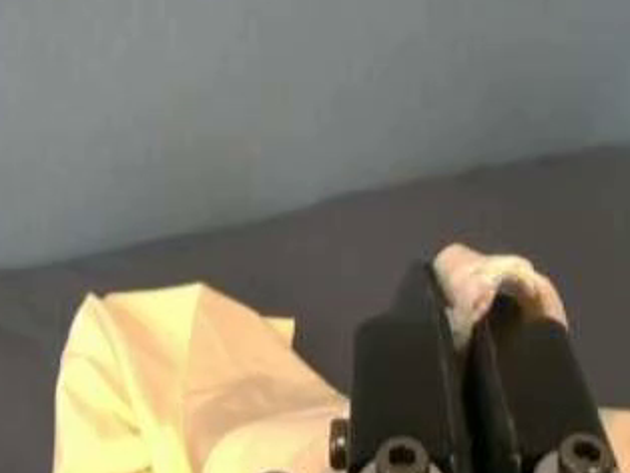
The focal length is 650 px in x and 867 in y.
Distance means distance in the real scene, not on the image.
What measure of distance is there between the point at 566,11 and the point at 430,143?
0.574 ft

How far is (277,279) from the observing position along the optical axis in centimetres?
64.8

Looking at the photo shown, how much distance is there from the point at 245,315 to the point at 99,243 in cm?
21.4

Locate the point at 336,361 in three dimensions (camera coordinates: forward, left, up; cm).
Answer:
(57.9, -2.0, -8.5)

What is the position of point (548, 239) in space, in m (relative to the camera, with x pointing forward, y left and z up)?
(0.702, -0.260, -0.002)

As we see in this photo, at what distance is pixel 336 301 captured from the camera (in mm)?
634

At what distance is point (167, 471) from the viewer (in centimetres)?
43.4

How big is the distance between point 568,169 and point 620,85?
0.308 feet

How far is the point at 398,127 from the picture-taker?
697 mm

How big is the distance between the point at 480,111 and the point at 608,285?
200 millimetres

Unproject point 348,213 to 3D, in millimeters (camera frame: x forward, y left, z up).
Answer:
(712, -37, 18)

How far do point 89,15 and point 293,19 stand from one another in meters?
0.167

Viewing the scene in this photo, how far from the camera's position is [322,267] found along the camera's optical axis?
661 mm

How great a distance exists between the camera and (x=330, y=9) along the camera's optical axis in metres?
0.599

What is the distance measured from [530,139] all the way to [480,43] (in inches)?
5.63

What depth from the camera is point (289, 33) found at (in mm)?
599

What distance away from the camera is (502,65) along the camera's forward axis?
687mm

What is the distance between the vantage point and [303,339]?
1.958 feet
